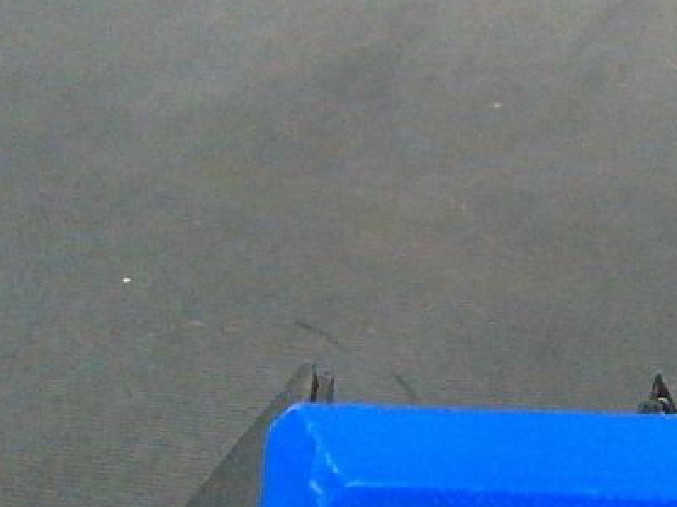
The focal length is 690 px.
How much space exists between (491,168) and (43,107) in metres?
0.410

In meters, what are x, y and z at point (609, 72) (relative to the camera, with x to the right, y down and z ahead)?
(0.225, -0.151, 0.539)

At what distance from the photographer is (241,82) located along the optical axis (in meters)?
0.619

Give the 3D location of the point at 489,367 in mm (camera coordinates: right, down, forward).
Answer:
(79, 60, 356)

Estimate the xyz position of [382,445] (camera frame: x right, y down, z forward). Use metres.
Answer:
(0.004, 0.017, 0.061)

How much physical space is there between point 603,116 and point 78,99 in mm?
458

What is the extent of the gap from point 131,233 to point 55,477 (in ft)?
0.581

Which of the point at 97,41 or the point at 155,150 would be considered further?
the point at 97,41

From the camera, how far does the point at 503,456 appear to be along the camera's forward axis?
59 millimetres

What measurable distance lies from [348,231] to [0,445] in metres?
0.221

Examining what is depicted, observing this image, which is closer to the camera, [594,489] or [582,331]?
[594,489]

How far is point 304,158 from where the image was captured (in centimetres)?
51.9

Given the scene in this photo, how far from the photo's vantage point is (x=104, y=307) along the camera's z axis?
1.445 feet

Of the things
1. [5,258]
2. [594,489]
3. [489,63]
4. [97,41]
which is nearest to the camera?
[594,489]

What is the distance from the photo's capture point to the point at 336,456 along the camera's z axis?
6.0cm

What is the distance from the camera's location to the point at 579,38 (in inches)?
23.06

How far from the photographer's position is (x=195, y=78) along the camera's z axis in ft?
2.090

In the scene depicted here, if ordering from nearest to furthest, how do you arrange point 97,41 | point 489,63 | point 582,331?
point 582,331 < point 489,63 < point 97,41

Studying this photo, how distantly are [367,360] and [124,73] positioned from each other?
16.79 inches

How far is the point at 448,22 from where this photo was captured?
0.643m

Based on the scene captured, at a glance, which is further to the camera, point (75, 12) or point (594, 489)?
point (75, 12)

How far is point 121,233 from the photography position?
0.491m

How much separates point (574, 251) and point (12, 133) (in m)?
0.481
